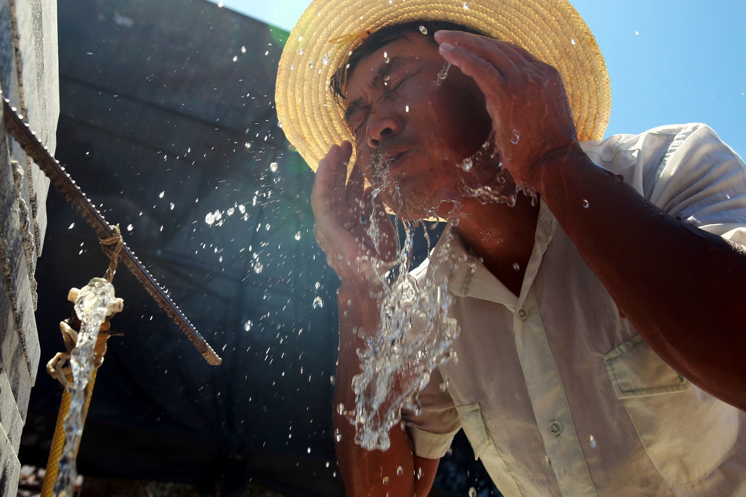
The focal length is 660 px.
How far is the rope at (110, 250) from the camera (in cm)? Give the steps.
Edge pixels: (117, 224), (109, 282)
True size: about 3.5 cm
Apparent size = sqrt((117 - 109)^2 + (282 - 224)^2) = 59 px
Depth = focal length * true size / apparent size = 660 * 3.5 / 59 = 39.2 cm
